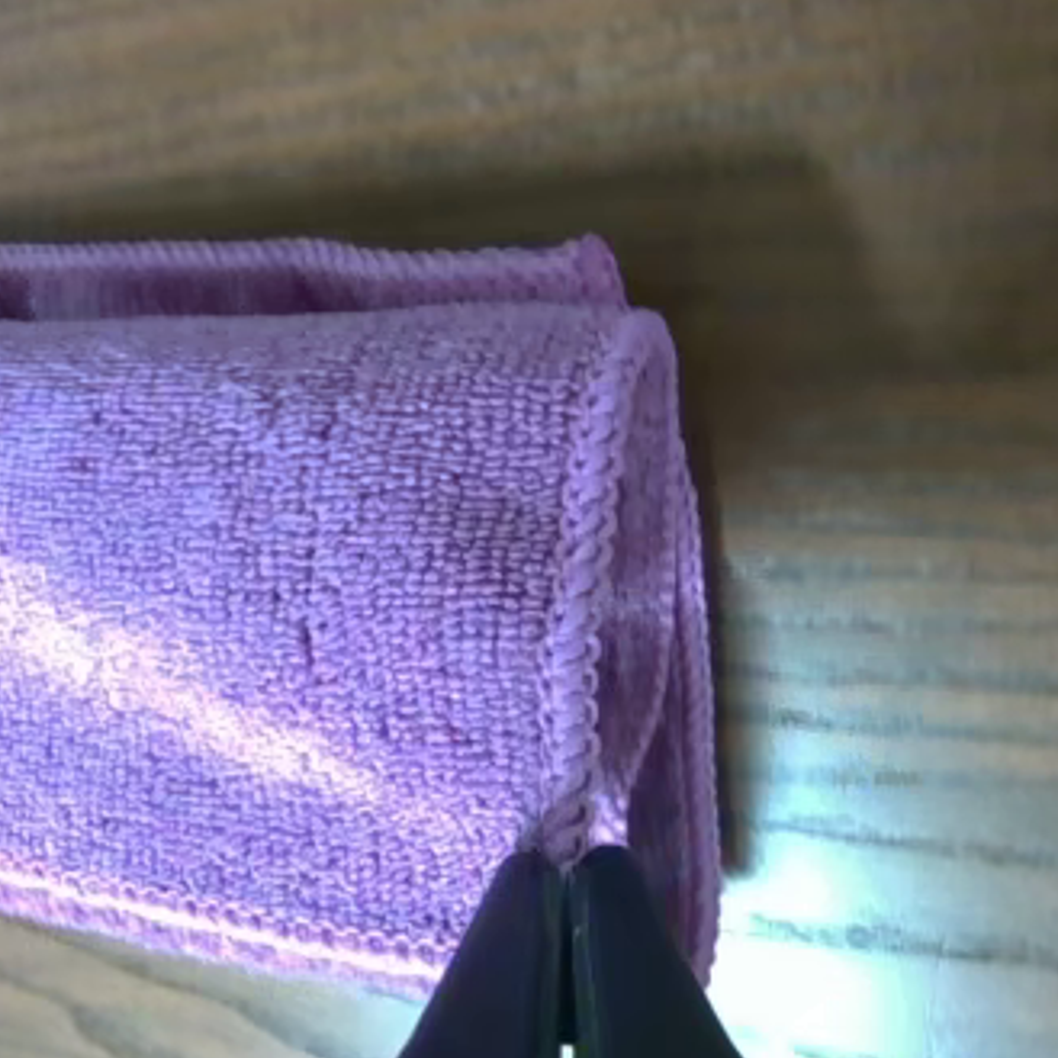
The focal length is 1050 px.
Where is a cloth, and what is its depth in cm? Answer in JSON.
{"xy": [123, 596], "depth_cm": 12.4}
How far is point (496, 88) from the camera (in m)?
0.132
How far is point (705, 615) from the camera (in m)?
0.136
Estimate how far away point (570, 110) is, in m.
0.130
